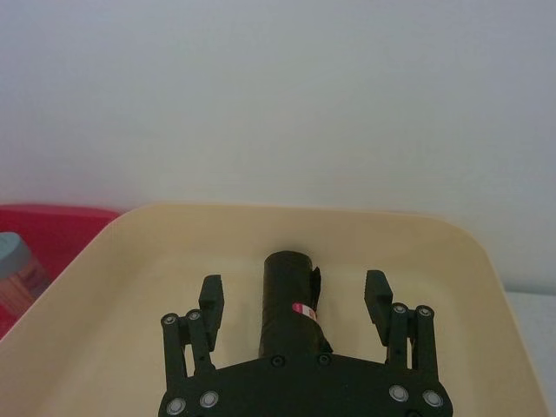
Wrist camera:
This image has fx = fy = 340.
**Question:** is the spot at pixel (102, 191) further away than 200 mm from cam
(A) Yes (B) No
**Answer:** A

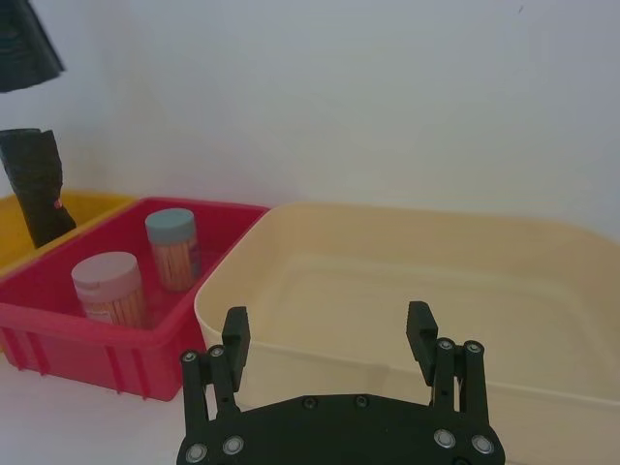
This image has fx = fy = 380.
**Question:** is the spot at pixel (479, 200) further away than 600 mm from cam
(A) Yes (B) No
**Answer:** B

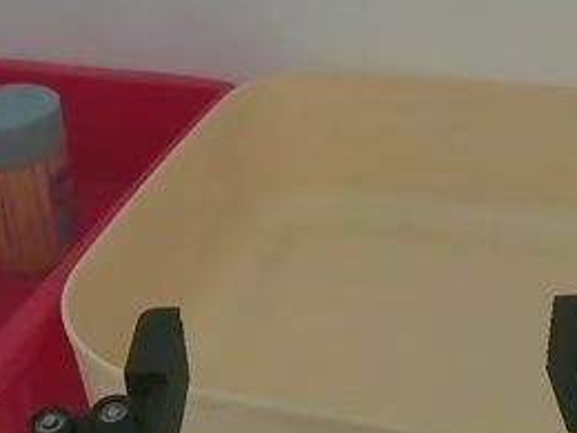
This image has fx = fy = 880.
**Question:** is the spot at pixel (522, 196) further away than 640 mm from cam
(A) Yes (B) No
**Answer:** B

